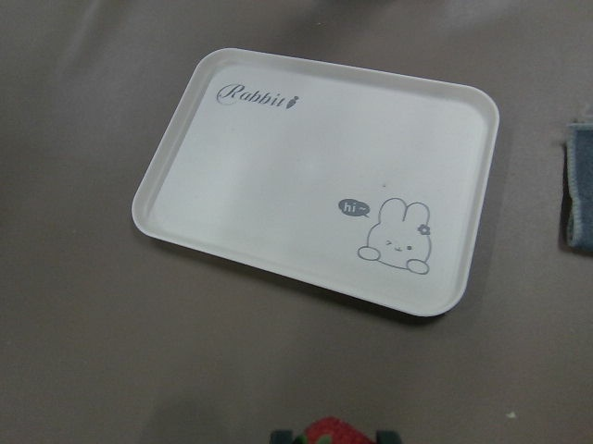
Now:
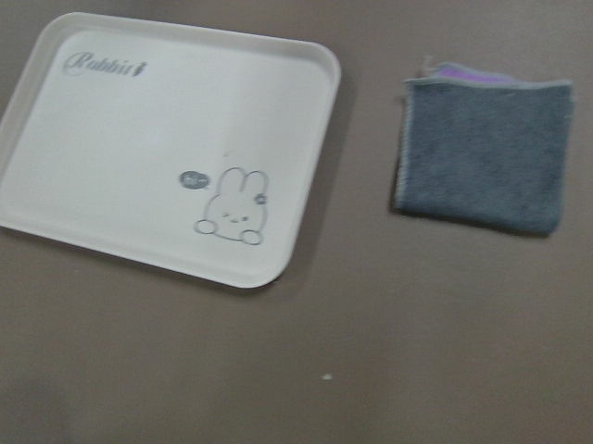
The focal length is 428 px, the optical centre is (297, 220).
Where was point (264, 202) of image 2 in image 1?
[428, 232]
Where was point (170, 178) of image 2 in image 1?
[328, 205]
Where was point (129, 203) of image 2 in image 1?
[286, 226]
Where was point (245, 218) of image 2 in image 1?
[409, 247]
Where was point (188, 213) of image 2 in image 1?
[349, 239]
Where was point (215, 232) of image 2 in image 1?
[379, 259]
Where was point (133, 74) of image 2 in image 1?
[286, 106]
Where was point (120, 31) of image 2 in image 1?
[273, 67]
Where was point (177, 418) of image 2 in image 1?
out of view
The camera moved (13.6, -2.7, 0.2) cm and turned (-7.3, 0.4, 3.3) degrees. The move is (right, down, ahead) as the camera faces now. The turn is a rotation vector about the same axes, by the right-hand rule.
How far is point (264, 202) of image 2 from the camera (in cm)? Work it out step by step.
Match in image 1: (428, 232)
Lens distortion: small
Corrected for the turn = (428, 232) rotated by (7.3, -0.4, -3.3) degrees = (424, 170)
Parallax in x = 424 - 264 = 160 px
Pixels from centre = 424 - 297 = 127 px
Depth = (focal length * move right - pixels from centre * move ahead) / parallax = (428 * 13.6 - 127 * 0.2) / 160 = (5820.8 - 25.4) / 160 = 5795.4 / 160 = 36.2 cm
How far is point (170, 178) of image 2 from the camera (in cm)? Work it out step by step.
Match in image 1: (328, 205)
Lens distortion: small
Corrected for the turn = (328, 205) rotated by (7.3, -0.4, -3.3) degrees = (323, 148)
Parallax in x = 323 - 170 = 153 px
Pixels from centre = 323 - 297 = 26 px
Depth = (focal length * move right - pixels from centre * move ahead) / parallax = (428 * 13.6 - 26 * 0.2) / 153 = (5820.8 - 5.2) / 153 = 5815.6 / 153 = 38.0 cm
